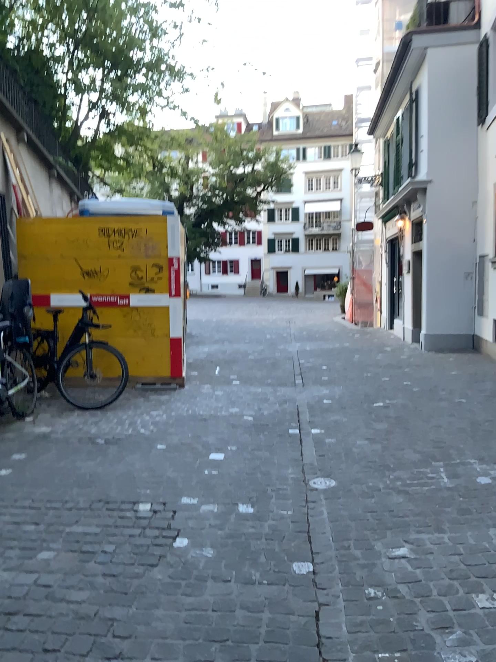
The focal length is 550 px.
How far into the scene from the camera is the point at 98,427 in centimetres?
466

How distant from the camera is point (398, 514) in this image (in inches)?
116

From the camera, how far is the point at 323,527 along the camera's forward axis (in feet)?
9.31

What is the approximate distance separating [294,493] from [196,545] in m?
0.82

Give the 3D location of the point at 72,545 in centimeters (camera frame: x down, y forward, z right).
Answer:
(106, 263, -84)

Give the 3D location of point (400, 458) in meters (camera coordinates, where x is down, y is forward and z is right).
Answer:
(0.93, 3.81, 1.06)

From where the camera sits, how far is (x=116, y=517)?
116 inches

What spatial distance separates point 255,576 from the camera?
239cm

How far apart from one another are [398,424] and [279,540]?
86.3 inches

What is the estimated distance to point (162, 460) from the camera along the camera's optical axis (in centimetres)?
385

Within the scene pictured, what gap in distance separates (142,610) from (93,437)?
2.36 meters

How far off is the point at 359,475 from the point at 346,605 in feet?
4.55

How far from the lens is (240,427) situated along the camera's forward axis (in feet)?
15.4

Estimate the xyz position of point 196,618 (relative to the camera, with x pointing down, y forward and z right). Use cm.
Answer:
(113, 210, -19)

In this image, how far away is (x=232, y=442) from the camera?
168 inches

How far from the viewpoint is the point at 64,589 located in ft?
7.43
